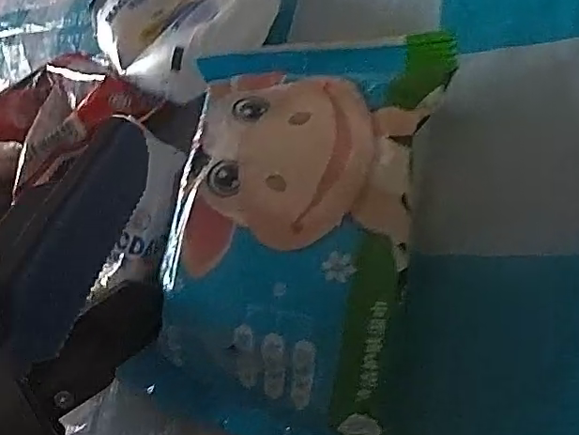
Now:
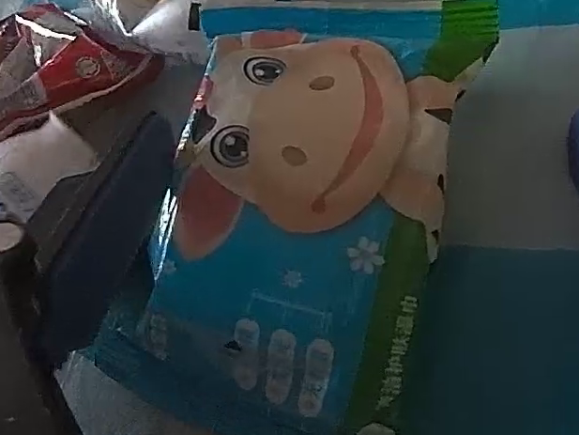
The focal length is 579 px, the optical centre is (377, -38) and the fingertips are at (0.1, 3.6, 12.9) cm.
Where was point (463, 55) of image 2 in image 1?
[422, 85]
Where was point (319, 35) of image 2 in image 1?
[298, 75]
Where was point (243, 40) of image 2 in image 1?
[232, 84]
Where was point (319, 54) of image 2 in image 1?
[297, 93]
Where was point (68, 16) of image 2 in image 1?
[94, 61]
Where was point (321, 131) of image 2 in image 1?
[299, 160]
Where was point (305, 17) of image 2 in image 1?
[287, 59]
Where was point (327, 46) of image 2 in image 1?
[303, 85]
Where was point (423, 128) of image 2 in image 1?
[386, 153]
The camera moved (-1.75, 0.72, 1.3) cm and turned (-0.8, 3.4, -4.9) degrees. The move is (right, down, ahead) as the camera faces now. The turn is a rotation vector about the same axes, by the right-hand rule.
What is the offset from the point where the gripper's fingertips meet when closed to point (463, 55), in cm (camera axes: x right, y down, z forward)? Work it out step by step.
Match in image 1: (422, 85)
Lens distortion: small
Without the rotation = (422, 85) rotated by (0.8, -3.4, 4.9) degrees = (377, 78)
Disparity in x = 377 − 463 = -86 px
Pixels from centre = 377 − 377 = 0 px
Depth = (focal length × move right − pixels from centre × move ahead) ÷ disparity = (579 × (-1.75) − 0 × 1.3) ÷ (-86) = (-1013.25 − 0) ÷ (-86) = -1013.25 ÷ (-86) = 11.8 cm
Right of the camera = (x − centre x) × depth ÷ focal length = (463 − 377) × 11.8 ÷ 579 = 1.8 cm
Down from the camera = (y − centre y) × depth ÷ focal length = (55 − (-38)) × 11.8 ÷ 579 = 1.9 cm
From the fingertips = (right, down, depth) − fingertips = (1.8, 1.9, 11.8) − (0.1, 3.6, 12.9) = (1.7, -1.7, -1.1) cm
Between the fingers? no
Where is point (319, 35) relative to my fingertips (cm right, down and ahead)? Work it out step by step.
Match in image 1: (298, 75)
Lens distortion: small
Without the rotation = (298, 75) rotated by (0.8, -3.4, 4.9) degrees = (254, 59)
Disparity in x = 254 − 319 = -65 px
Pixels from centre = 254 − 377 = -123 px
Depth = (focal length × move right − pixels from centre × move ahead) ÷ disparity = (579 × (-1.75) − (-123) × 1.3) ÷ (-65) = (-1013.25 − (-159.9)) ÷ (-65) = -853.35 ÷ (-65) = 13.1 cm
Right of the camera = (x − centre x) × depth ÷ focal length = (319 − 377) × 13.1 ÷ 579 = -1.3 cm
Down from the camera = (y − centre y) × depth ÷ focal length = (35 − (-38)) × 13.1 ÷ 579 = 1.7 cm
From the fingertips = (right, down, depth) − fingertips = (-1.3, 1.7, 13.1) − (0.1, 3.6, 12.9) = (-1.4, -1.9, 0.2) cm
Between the fingers? no
